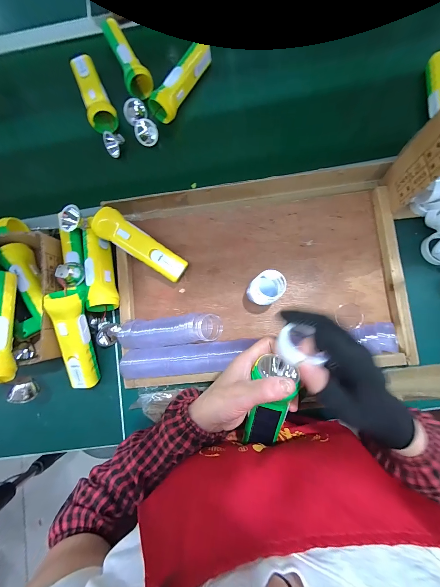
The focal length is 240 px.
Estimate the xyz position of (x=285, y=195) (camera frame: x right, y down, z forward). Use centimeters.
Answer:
(11.6, -17.3, 42.0)

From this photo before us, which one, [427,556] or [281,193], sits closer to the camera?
[427,556]

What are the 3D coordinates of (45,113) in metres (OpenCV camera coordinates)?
(-0.813, -0.838, 1.108)

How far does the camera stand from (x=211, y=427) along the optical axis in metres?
0.267

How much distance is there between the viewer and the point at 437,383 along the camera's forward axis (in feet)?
1.230

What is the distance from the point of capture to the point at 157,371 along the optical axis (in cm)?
39.2

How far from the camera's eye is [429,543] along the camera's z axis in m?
0.178

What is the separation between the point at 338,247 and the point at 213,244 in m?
0.220

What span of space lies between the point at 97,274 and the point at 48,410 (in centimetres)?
30.7

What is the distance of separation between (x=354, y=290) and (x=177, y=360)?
320 millimetres

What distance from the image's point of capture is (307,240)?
0.428 metres

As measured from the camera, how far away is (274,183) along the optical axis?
1.340 feet

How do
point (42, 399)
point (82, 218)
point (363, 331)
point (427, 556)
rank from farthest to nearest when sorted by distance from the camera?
point (42, 399)
point (82, 218)
point (363, 331)
point (427, 556)

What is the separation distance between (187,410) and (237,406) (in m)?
0.064

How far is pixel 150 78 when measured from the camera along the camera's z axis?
18.35 inches

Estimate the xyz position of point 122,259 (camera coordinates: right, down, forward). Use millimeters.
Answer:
(-174, -61, 426)

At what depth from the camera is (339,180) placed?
41.1 centimetres

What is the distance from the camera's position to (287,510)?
0.186m

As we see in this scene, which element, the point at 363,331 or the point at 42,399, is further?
the point at 42,399

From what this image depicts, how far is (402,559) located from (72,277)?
48.6 cm

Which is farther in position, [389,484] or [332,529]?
[389,484]

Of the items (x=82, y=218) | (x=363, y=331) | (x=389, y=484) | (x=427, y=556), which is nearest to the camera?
(x=427, y=556)

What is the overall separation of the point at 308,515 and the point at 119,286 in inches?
15.21
